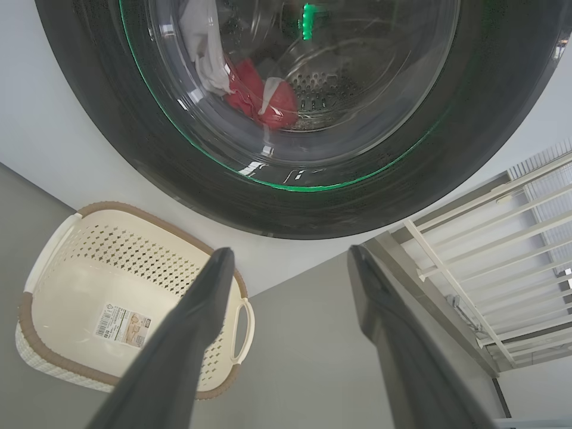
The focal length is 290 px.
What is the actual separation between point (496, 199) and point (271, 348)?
1.234 meters

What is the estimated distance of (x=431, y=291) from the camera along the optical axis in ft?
5.115

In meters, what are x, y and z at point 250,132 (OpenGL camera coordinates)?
(-0.050, 0.114, -0.403)

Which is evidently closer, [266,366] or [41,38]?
[41,38]

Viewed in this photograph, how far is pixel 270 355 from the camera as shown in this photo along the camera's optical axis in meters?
0.672

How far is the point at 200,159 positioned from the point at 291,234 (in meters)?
0.157

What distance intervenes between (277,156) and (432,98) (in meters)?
0.198

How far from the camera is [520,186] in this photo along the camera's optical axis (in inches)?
48.70

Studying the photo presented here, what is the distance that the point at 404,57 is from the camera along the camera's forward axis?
33.2 cm

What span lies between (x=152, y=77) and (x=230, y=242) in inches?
10.83

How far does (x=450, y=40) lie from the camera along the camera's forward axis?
0.281 metres

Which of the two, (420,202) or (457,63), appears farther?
(420,202)

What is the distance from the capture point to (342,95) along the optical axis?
15.88 inches

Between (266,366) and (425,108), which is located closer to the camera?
(425,108)

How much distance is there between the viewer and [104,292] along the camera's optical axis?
46.8cm

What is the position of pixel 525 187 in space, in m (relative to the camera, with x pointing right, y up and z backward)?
(1.062, 0.120, -1.239)

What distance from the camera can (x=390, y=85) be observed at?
349mm

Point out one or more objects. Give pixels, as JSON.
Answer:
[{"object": "white slatted railing", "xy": [534, 239]}]
